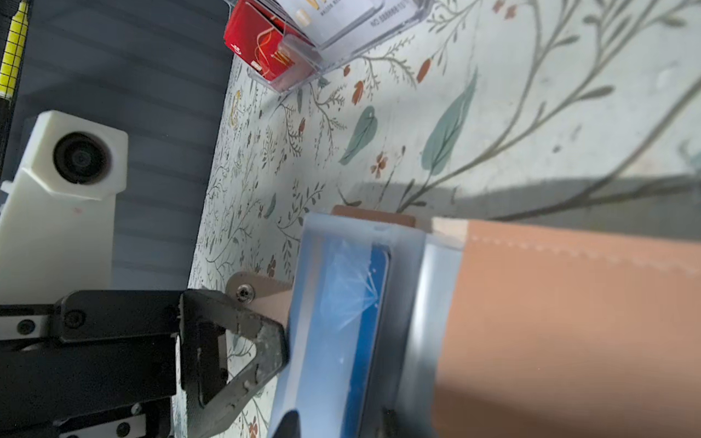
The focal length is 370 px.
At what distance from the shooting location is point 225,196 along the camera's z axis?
470mm

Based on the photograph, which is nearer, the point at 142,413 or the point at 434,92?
the point at 434,92

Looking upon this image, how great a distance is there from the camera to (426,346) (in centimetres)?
9.7

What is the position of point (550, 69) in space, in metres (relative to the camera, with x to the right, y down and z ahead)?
(0.049, -0.034, 0.091)

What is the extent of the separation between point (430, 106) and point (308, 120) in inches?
5.11

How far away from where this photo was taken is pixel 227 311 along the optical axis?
0.525 feet

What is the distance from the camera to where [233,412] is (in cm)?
15.1

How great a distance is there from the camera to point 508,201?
95 mm

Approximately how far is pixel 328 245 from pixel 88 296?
0.110 meters

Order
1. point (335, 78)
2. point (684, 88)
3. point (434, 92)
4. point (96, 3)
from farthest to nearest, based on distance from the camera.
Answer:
point (96, 3), point (335, 78), point (434, 92), point (684, 88)

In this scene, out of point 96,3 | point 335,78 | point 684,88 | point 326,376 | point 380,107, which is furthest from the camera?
point 96,3

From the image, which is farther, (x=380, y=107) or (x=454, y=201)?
(x=380, y=107)

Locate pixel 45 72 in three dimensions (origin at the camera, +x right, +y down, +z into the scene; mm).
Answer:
(-488, -220, 580)

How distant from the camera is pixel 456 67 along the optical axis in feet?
0.404

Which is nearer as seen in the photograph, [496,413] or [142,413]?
[496,413]

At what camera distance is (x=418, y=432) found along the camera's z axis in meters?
0.093

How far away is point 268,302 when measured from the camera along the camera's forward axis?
15.7cm

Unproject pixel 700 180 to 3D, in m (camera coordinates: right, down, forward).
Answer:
(0.058, -0.006, 0.063)

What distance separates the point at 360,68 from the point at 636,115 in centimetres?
13.6

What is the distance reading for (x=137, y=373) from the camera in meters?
0.170

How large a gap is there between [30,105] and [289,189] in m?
0.583

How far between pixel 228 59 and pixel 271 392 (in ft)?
2.132

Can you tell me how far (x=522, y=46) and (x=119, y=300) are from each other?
0.592 feet
